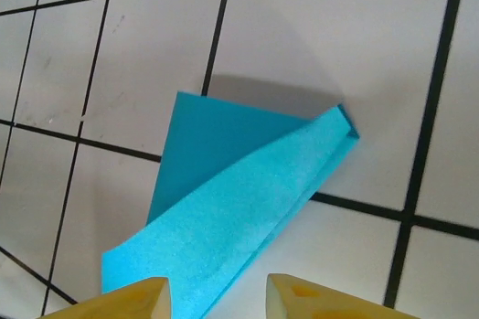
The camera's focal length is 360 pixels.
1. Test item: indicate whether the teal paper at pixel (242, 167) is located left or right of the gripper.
right
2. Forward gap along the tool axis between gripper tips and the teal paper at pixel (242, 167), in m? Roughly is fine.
0.06
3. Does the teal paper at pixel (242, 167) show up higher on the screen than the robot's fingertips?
yes
